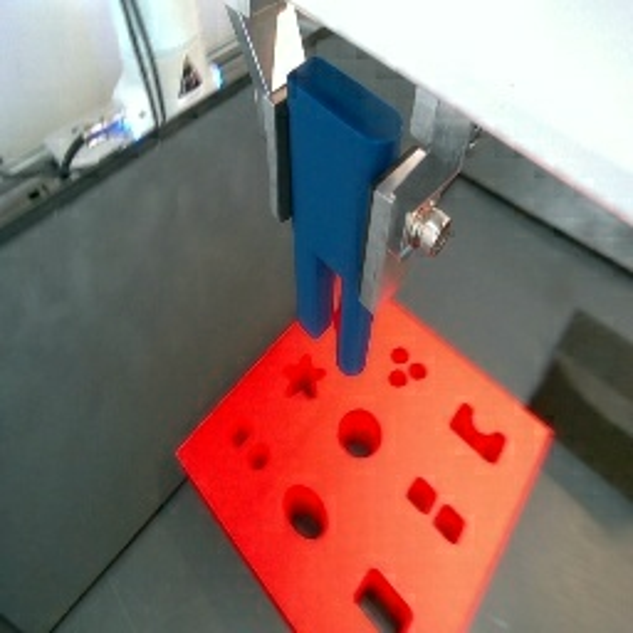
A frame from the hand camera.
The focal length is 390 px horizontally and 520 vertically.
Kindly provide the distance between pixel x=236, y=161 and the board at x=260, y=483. About 23.7cm, straight-line.
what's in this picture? a gripper holding a blue two-pronged part over a red board with variously shaped cutouts.
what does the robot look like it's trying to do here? it seems to be lining up a blue two-pronged peg to insert it into a matching pair of holes.
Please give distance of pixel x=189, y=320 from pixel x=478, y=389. They're about 27.3cm apart.
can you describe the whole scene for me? a gripper with metal fingers is holding a blue piece with two prongs above a red board full of differently shaped holes. the board sits on a grey surface next to a grey wall or panel. in the upper left there's some white equipment with dark cables, and a dark patch shows on the right.
